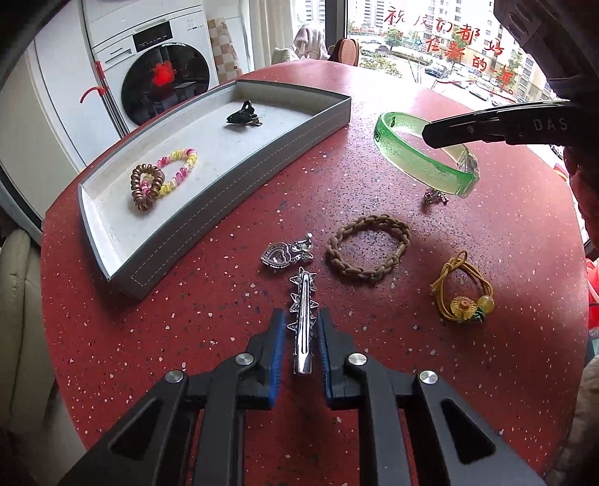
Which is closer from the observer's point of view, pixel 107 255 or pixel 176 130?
pixel 107 255

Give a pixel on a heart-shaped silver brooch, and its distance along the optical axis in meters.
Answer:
[285, 254], 0.146 meters

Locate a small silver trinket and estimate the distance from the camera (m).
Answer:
(434, 196), 0.171 m

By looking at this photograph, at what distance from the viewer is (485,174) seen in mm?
201

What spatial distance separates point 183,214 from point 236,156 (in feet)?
0.34

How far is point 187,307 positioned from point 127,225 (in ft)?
0.39

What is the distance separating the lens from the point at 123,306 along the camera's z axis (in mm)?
136

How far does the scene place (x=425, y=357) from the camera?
113 millimetres

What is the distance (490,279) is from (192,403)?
7.91 inches

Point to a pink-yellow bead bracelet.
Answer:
[183,172]

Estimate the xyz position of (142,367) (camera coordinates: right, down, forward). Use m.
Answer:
(-0.107, 0.075, 0.113)

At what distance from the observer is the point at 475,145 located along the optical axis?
0.772ft

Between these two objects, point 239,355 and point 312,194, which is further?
point 312,194

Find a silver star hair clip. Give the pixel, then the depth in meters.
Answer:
[302, 318], 0.121 meters

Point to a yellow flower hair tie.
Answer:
(462, 292)

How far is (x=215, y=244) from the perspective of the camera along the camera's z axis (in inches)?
6.26

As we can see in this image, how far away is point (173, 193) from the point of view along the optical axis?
18.7cm

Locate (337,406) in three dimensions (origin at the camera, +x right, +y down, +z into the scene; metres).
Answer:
(0.012, 0.051, 0.065)

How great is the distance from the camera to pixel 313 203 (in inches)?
6.91

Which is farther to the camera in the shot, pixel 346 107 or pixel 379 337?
pixel 346 107

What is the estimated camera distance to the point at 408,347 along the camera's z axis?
0.12 meters

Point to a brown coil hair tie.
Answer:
(147,185)

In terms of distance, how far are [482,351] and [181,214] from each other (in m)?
0.22
